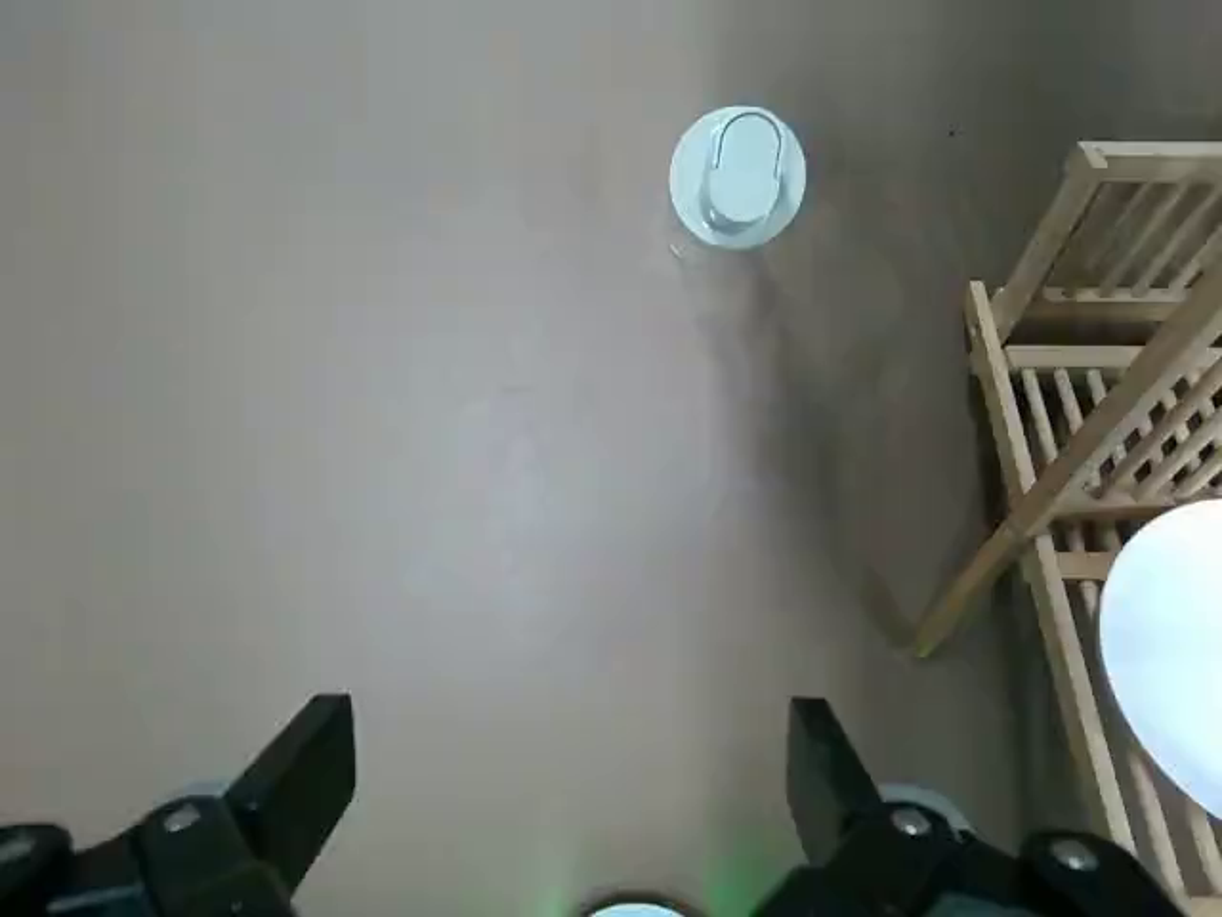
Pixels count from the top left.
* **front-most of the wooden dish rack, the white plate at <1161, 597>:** the white plate
